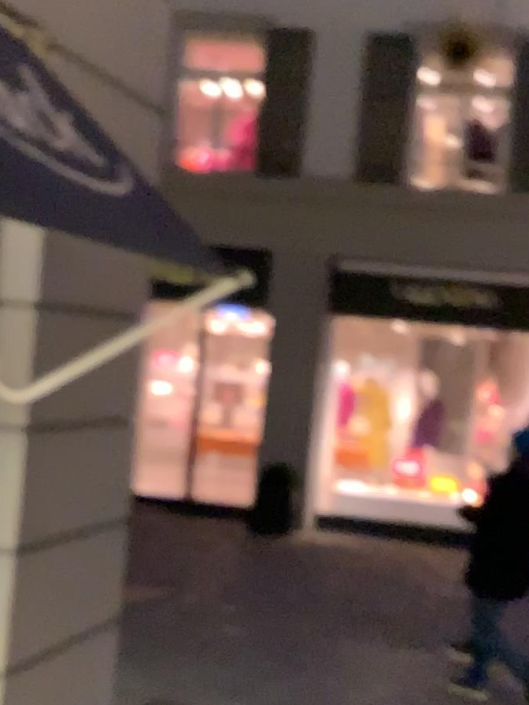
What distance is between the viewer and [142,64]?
180 inches

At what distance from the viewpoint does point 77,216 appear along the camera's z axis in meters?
2.77

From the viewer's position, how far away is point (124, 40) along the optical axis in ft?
14.5

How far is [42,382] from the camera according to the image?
4.30 meters

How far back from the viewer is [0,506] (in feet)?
13.5

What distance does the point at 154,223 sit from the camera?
3.18 m

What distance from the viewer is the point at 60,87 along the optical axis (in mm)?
3871

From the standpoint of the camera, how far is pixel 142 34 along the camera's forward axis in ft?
14.9
